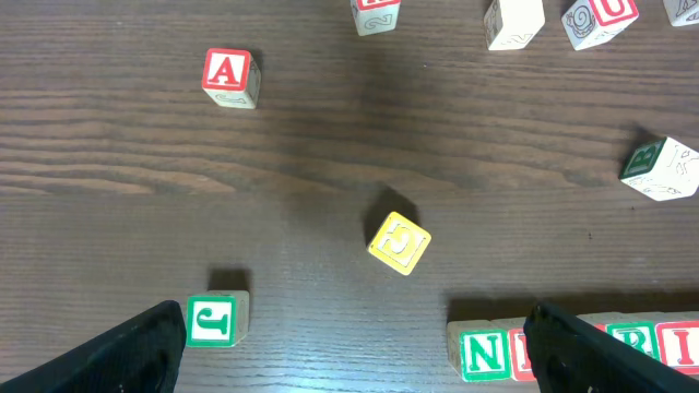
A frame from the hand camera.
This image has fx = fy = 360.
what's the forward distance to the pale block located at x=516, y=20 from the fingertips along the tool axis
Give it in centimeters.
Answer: About 20.3 cm
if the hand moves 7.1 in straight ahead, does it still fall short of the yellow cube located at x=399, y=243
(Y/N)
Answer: N
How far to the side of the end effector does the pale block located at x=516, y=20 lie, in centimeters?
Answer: Right: 11.5 cm
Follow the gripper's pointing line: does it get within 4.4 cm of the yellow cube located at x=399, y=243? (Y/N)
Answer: N
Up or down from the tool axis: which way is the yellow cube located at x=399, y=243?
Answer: Down
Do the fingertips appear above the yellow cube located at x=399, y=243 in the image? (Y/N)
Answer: N
